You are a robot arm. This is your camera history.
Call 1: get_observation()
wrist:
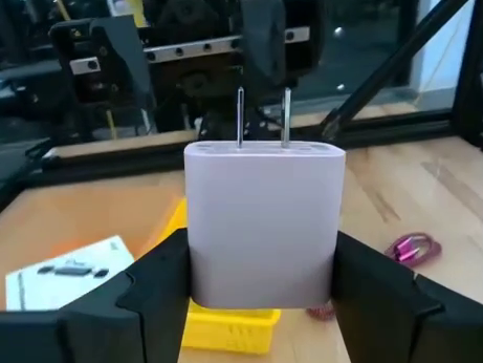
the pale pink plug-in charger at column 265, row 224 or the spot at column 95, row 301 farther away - the pale pink plug-in charger at column 265, row 224
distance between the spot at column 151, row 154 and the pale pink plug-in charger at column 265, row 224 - 0.528 m
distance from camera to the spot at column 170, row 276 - 0.073 m
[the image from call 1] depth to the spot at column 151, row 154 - 0.580 m
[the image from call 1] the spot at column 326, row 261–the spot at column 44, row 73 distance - 0.919 m
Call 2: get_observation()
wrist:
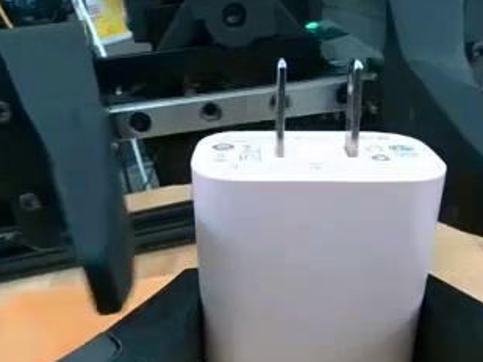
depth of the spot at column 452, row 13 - 0.125 m
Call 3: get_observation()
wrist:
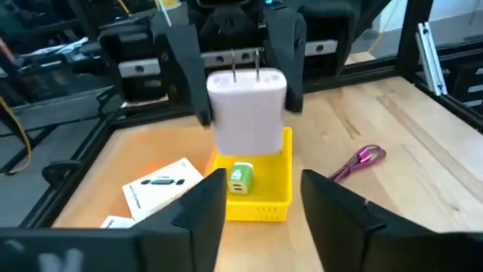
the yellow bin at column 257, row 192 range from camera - 0.370 m
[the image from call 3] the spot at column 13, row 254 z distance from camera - 0.038 m
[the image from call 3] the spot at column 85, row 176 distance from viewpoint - 0.479 m
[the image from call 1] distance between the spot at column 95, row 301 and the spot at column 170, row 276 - 0.017 m
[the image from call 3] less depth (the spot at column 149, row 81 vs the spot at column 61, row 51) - the spot at column 149, row 81
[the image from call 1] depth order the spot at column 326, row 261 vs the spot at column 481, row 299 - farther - the spot at column 481, row 299
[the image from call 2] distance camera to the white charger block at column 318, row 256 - 0.076 m
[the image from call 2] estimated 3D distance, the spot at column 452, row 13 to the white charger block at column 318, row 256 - 0.083 m
